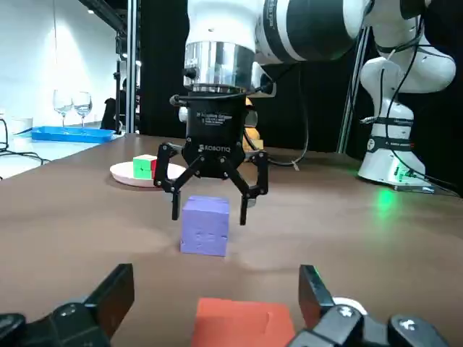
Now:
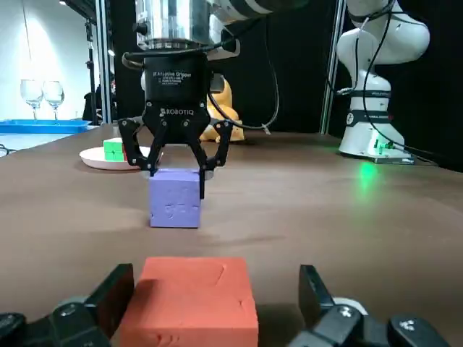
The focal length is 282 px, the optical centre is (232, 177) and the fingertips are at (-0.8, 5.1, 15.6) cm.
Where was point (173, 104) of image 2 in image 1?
[212, 142]
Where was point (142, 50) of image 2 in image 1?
[187, 92]
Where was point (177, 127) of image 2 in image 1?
[216, 161]
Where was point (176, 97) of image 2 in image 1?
[218, 134]
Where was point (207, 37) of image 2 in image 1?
[249, 83]
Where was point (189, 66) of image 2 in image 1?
[231, 109]
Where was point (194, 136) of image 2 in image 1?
[232, 171]
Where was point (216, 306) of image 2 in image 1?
out of view
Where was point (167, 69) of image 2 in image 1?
[210, 111]
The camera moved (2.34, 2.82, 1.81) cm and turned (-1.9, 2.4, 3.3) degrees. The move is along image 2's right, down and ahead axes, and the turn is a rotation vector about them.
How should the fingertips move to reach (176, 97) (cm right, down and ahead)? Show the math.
Match in image 1: (218, 134)
Lens distortion: small
Without the rotation = (218, 134) rotated by (1.9, -2.4, -3.3) degrees = (203, 125)
Shift in y = 125 − 97 = 28 px
Pixels from centre = 125 − 177 = -52 px
Depth = (focal length × move down − pixels from centre × move ahead) / shift = (282 × 2.82 − (-52) × 1.81) / 28 = (795.24 − (-94.12)) / 28 = 889.36 / 28 = 31.8 cm
Right of the camera = (x − centre x) × depth / focal length = (176 − 232) × 31.8 / 282 = -6.3 cm
Down from the camera = (y − centre y) × depth / focal length = (97 − 177) × 31.8 / 282 = -9.0 cm
Offset = (right, down, depth) − fingertips = (-6.3, -9.0, 31.8) − (-0.8, 5.1, 15.6) = (-5.5, -14.1, 16.2) cm
Is that point where the fingertips would close? no
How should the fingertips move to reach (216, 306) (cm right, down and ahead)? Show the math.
Match in image 1: out of view, so can't triangulate
Depth by eye ≈ 13.8 cm
Right of the camera = (x − centre x) × depth / focal length = (216 − 232) × 13.8 / 282 = -0.8 cm
Down from the camera = (y − centre y) × depth / focal length = (306 − 177) × 13.8 / 282 = 6.3 cm
Offset = (right, down, depth) − fingertips = (-0.8, 6.3, 13.8) − (-0.8, 5.1, 15.6) = (0.0, 1.2, -1.8) cm
Is that point where the fingertips would close? maybe
